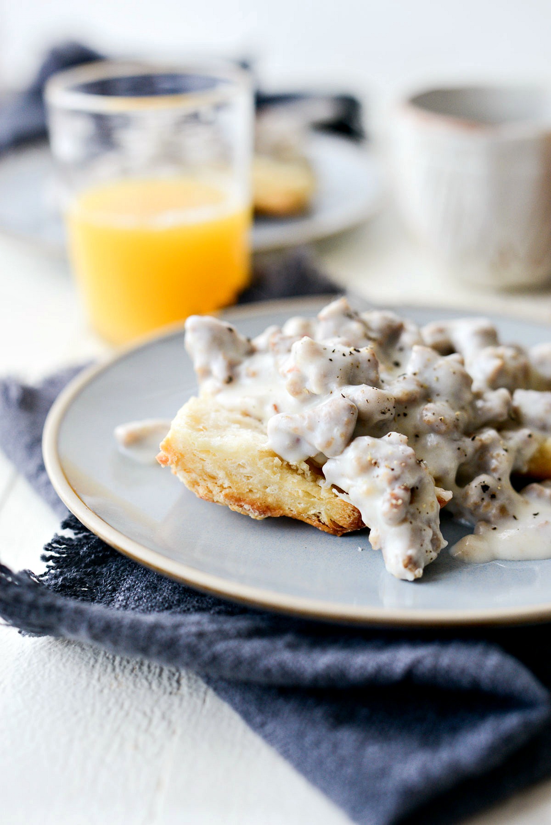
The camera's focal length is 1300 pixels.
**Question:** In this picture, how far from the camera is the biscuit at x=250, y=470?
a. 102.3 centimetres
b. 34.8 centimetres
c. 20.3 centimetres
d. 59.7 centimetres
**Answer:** b

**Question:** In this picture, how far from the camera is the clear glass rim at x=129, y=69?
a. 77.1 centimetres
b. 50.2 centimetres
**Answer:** b

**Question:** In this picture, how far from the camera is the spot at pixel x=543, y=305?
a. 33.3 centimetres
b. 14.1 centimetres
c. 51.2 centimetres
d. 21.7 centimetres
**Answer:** c

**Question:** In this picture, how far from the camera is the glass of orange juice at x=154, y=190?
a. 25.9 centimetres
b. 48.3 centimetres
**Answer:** b

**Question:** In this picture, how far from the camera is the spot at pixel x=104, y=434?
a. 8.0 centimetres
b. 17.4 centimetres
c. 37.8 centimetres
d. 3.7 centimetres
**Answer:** c

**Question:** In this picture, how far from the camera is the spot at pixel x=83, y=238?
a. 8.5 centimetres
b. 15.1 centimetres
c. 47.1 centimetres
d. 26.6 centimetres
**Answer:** c

